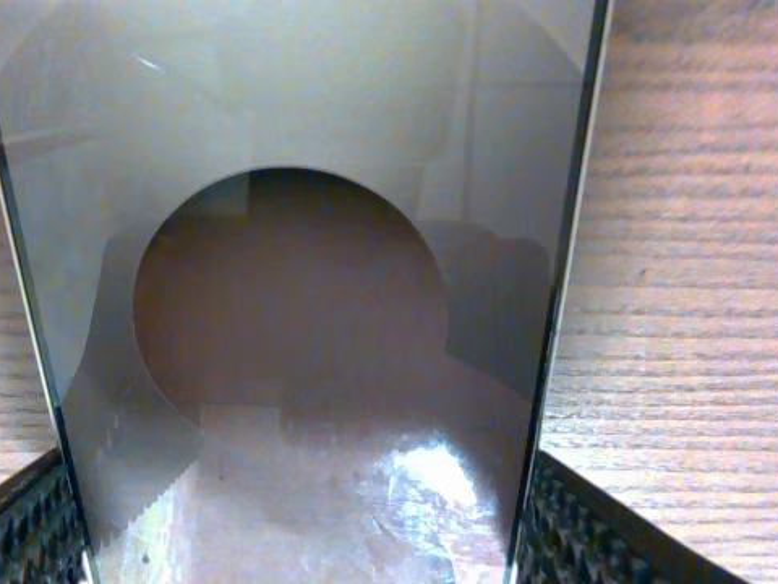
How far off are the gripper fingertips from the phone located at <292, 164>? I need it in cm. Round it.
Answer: 6 cm.
